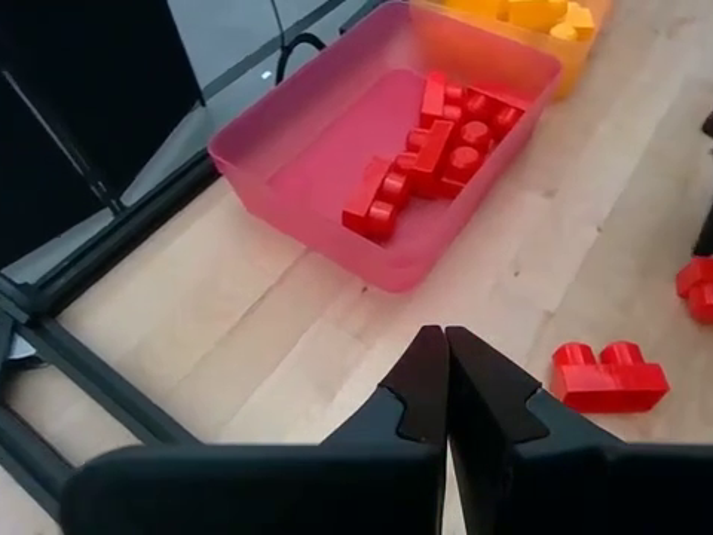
Q1. Estimate the distance between the camera and the point at (6, 60). Roughly is fine.
A1. 1169mm.

Q2. Distance of the point at (397, 387) from the lens? Roughly is fine.
A2. 75mm.

Q3. How much distance separates the camera from the point at (42, 220)? Roughly is fine.
A3. 1463mm.

